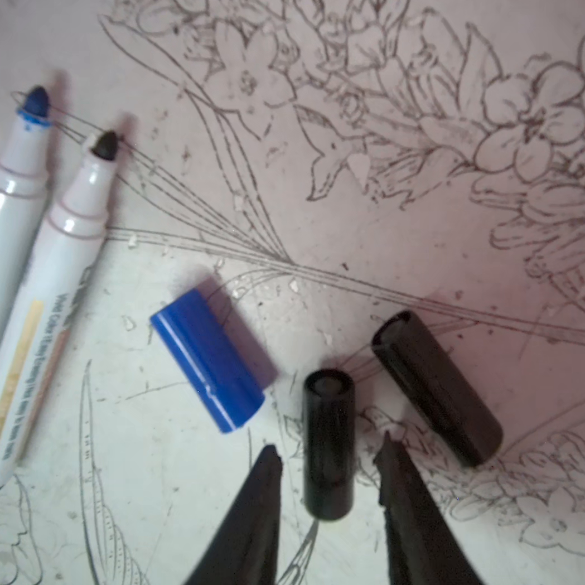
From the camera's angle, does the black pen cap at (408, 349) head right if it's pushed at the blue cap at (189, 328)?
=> No.
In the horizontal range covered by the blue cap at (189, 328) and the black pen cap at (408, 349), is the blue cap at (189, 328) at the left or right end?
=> Left.
